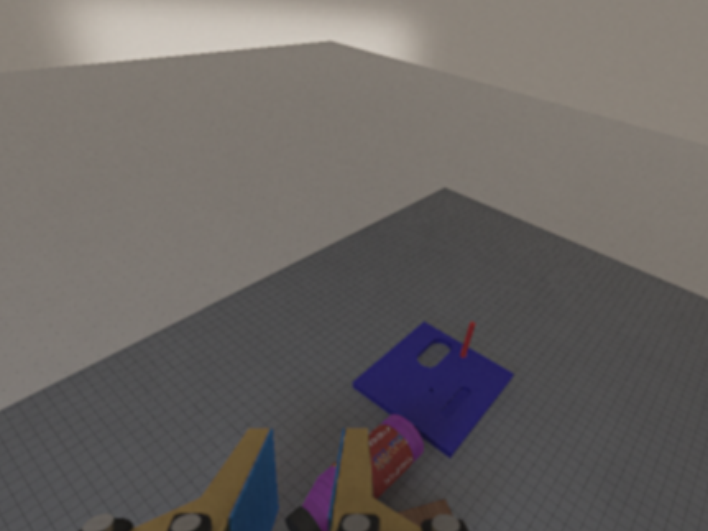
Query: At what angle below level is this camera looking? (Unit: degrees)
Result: 35
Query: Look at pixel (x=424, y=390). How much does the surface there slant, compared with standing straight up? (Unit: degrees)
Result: 90
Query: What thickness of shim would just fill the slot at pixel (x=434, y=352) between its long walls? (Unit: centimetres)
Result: 2.6
